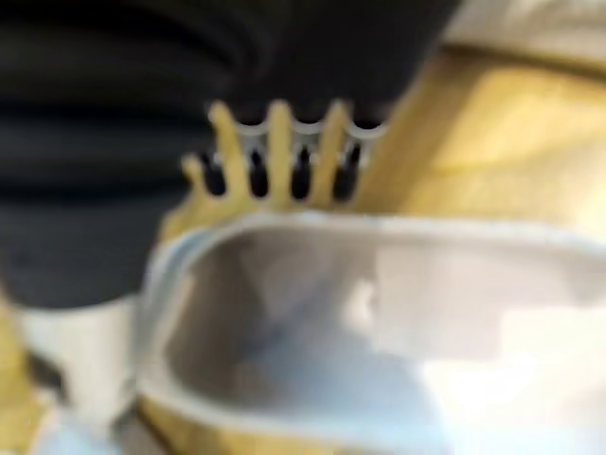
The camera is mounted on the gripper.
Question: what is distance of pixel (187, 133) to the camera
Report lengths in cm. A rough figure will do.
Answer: In this image, the depth of pixel (187, 133) is roughly 6cm.

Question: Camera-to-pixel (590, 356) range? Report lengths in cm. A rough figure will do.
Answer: The distance between the lens and pixel (590, 356) is 12cm.

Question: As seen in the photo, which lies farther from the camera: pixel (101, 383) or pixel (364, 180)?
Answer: When pixel (101, 383) and pixel (364, 180) are compared by camera distance, the farther is pixel (364, 180).

